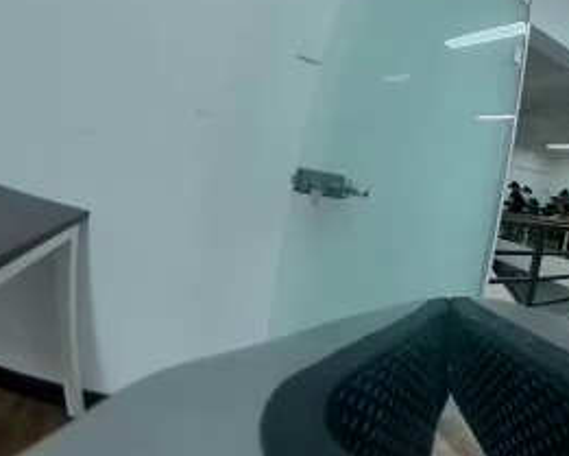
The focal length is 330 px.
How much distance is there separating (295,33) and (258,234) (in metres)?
0.769

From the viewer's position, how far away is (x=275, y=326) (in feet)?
4.227

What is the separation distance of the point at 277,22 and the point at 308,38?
0.130m

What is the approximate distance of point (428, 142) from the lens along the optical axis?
4.082 ft

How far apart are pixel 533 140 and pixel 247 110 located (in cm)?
512.6

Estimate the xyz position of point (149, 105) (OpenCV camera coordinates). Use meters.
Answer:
(-0.494, -0.393, 1.192)

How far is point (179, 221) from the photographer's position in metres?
1.299

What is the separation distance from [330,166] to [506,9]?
48.59 inches

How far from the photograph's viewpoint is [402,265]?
1.341 metres

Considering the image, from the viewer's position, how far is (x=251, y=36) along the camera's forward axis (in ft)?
3.803

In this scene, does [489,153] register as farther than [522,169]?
No

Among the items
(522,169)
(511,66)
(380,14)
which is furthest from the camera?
(522,169)

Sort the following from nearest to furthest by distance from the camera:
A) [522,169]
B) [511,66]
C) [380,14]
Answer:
[380,14], [511,66], [522,169]

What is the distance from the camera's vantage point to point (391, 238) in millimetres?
1308

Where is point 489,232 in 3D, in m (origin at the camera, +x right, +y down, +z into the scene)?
(0.950, 0.062, 1.393)

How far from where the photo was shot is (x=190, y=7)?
1.115m

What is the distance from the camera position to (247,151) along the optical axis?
1.262m

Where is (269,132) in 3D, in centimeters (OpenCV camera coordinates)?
(-6.9, -34.6, 125.3)

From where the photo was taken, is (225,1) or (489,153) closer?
(225,1)

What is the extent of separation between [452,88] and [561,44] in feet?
4.455

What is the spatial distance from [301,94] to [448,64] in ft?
2.130

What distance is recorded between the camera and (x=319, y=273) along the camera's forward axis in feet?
4.193
